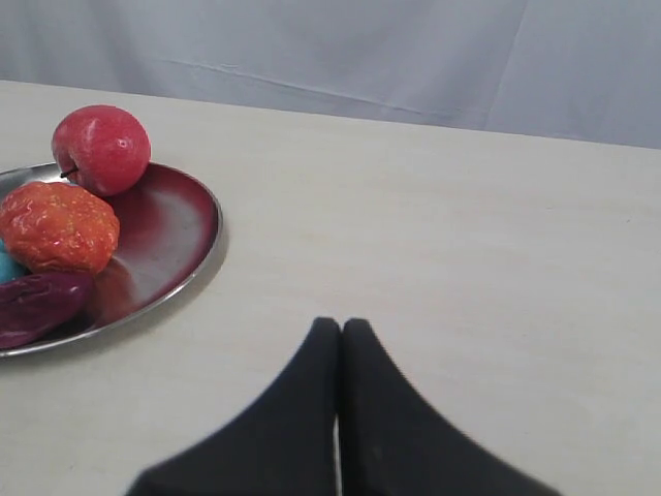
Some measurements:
the spot at <476, 107> observed depth	980 mm
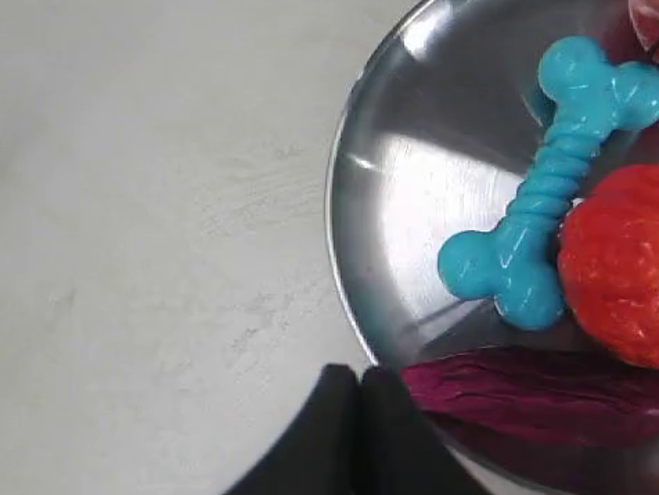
the spot at <119, 50> observed depth	360 mm
